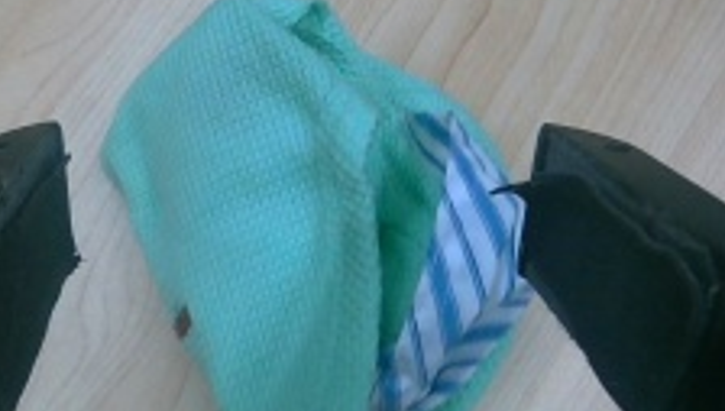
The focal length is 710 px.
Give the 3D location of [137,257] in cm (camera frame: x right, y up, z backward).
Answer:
(-7.0, -1.6, -21.1)

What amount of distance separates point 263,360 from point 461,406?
2.44 inches

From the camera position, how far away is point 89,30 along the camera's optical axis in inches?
9.09

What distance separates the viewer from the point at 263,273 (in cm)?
16.7

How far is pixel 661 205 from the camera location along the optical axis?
3.33 inches

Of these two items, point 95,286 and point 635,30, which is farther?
point 635,30

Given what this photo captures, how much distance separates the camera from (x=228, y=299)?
6.57 inches

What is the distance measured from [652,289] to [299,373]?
0.309 ft

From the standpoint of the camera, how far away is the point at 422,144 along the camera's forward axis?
6.78 inches

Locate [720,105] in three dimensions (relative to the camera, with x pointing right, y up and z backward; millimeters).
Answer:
(107, 31, -233)

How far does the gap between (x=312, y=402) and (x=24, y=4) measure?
0.18 metres

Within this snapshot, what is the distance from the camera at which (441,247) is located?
15.9 cm

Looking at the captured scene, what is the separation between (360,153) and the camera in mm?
162

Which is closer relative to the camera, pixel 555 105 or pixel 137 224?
pixel 137 224

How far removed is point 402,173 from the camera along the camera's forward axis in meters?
0.17

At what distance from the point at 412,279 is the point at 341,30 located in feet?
0.24

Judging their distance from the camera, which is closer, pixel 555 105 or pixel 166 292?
pixel 166 292

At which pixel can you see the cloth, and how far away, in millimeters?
[273,263], 167 millimeters
